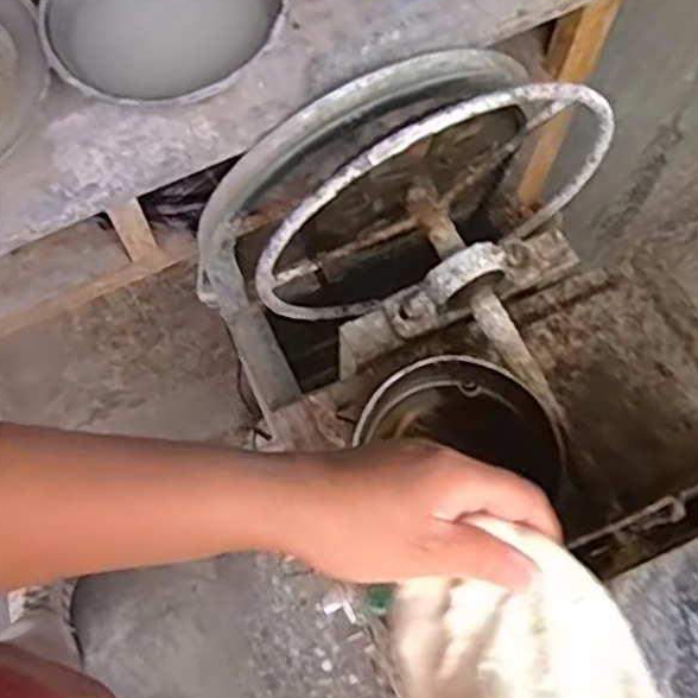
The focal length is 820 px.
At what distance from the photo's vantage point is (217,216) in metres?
0.68

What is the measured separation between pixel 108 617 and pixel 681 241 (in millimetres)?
961

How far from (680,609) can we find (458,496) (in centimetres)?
23.5

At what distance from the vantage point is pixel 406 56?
653mm

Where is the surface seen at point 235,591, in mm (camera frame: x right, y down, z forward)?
(-180, 372, 1291)

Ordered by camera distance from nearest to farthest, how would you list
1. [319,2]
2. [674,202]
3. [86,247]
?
1. [319,2]
2. [86,247]
3. [674,202]

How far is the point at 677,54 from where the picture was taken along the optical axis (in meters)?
0.83

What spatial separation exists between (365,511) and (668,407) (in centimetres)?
39.7

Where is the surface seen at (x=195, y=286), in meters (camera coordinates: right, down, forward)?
(-0.268, -0.109, 1.389)

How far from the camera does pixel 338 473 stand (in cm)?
36.0

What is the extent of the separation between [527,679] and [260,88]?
0.47 meters

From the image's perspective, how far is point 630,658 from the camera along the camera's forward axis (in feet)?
1.18

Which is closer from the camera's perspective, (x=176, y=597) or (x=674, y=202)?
(x=674, y=202)

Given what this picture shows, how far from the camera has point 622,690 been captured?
0.36 meters

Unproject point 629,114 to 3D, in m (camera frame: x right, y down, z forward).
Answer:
(0.313, -0.267, 0.947)

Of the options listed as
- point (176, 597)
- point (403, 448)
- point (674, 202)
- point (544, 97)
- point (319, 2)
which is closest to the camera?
point (403, 448)

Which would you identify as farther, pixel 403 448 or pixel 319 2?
pixel 319 2

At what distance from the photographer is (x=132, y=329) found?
1.36 m

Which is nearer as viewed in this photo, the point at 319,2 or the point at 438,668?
the point at 438,668

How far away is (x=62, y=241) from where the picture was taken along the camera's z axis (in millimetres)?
790

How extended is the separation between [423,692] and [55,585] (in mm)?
968

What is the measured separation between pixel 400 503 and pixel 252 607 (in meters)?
1.00

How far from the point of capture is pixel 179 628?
127.3 cm
